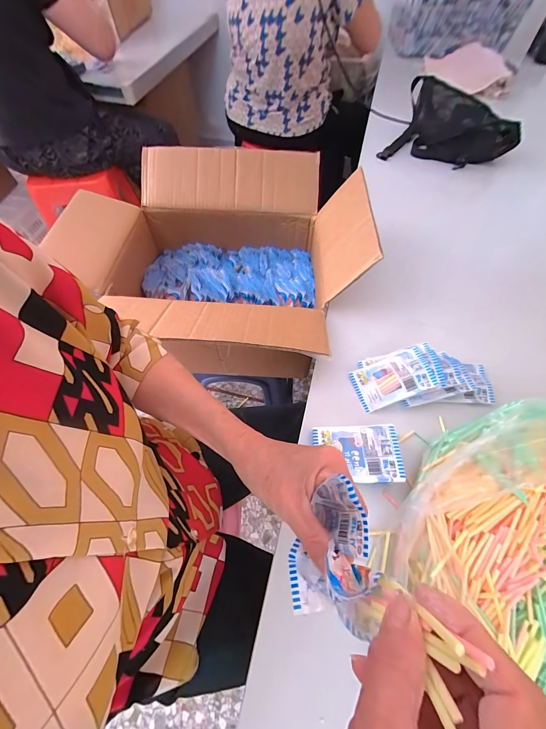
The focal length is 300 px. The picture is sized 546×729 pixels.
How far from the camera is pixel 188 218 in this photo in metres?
0.66

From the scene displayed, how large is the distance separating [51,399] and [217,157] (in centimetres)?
62.6

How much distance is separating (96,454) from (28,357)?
8.3 cm

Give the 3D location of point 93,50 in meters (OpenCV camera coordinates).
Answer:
(-0.501, -0.878, 0.828)

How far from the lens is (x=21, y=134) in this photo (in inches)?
33.81

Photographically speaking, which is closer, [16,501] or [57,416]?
[16,501]

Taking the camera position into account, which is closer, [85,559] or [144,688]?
[85,559]

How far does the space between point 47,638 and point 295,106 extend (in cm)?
126.4

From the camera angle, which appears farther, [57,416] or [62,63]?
[62,63]

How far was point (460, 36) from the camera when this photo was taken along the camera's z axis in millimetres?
1156

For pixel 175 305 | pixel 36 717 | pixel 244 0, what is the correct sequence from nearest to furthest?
pixel 36 717 → pixel 175 305 → pixel 244 0

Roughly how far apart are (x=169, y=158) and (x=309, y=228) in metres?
0.34

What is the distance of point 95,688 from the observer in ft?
0.60

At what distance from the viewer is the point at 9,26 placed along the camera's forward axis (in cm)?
73.1

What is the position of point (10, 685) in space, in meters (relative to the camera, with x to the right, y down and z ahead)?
(-0.134, 0.164, 0.151)

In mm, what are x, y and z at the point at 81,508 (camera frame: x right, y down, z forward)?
(-130, 97, 201)

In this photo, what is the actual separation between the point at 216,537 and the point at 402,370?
1.197ft

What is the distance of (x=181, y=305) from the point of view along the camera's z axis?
1.600ft

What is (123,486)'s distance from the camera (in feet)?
0.78

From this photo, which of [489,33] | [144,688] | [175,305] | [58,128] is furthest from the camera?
[489,33]

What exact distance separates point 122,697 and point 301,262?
2.431 ft

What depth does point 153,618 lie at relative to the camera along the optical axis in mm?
305

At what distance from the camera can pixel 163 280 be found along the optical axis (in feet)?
2.22
